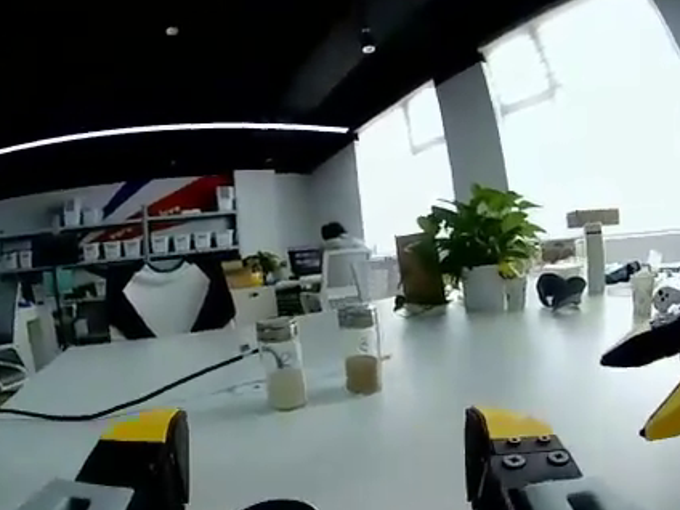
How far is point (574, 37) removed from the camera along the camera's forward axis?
5.331 feet

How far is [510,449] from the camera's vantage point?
77mm

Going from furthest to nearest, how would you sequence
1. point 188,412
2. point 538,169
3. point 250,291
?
1. point 250,291
2. point 538,169
3. point 188,412

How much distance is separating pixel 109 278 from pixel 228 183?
447.8cm

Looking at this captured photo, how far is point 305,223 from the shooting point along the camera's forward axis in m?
5.49

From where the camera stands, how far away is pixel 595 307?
676mm

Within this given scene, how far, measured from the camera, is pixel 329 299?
8.148ft

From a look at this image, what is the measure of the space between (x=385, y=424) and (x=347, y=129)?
412.7 centimetres

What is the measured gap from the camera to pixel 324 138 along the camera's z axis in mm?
4865

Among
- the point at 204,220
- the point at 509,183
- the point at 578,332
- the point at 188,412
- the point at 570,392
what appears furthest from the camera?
the point at 204,220

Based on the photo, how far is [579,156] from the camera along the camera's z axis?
1872 mm

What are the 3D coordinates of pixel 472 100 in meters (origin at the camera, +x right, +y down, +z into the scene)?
(1.173, -1.368, 2.596)

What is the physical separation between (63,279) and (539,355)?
4072mm

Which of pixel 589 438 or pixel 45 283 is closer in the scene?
pixel 589 438

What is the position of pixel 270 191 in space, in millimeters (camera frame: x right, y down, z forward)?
(-1120, -1025, 5296)

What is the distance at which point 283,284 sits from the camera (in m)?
2.98

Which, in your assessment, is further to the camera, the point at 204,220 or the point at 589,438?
the point at 204,220

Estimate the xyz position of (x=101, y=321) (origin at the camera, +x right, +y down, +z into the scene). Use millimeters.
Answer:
(-3368, 924, 3843)

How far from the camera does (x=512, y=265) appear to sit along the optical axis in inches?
33.10

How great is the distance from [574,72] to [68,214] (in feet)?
19.88

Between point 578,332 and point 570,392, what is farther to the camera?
point 578,332

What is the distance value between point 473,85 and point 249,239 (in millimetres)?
3748

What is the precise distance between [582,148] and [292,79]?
2.76m
